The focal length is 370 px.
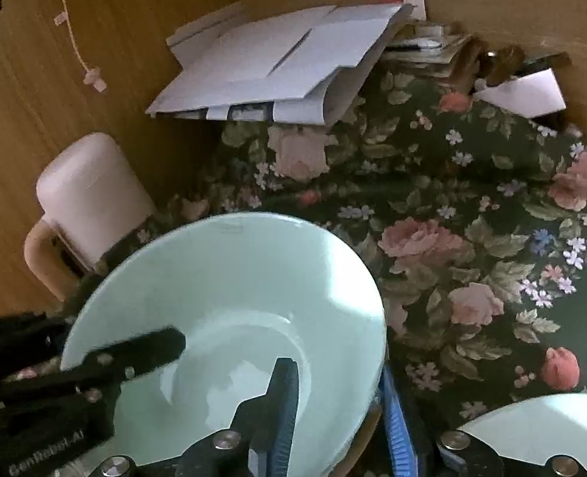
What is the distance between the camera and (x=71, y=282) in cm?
27.3

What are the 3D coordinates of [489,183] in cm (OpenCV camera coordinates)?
(15.8, -4.9, 26.8)

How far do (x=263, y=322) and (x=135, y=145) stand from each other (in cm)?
24.6

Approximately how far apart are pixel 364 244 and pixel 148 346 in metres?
0.170

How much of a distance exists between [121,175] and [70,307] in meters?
0.110

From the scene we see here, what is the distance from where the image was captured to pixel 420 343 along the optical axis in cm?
19.9

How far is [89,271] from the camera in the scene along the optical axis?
10.18 inches

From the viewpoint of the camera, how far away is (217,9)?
1.197 ft

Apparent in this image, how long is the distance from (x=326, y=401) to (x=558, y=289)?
171 mm

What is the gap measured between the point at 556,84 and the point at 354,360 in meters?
0.247

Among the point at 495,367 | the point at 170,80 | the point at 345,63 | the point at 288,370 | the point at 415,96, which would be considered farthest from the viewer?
the point at 170,80

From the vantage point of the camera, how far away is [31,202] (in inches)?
10.39

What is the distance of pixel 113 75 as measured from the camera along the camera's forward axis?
11.53 inches

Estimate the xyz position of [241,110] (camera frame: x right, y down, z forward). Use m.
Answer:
(-0.038, -0.091, 0.248)

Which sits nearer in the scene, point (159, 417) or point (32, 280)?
point (159, 417)

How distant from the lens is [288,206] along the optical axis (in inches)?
12.83

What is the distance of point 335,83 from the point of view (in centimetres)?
20.8

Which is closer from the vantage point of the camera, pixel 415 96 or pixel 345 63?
pixel 345 63

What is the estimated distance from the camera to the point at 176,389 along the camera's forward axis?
6.19 inches

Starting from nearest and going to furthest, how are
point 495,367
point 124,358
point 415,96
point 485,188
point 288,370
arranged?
point 288,370
point 124,358
point 495,367
point 415,96
point 485,188

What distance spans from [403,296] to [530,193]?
0.479 ft

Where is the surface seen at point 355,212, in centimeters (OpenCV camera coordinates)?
(5.0, -2.1, 29.5)

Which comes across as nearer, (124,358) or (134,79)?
(124,358)
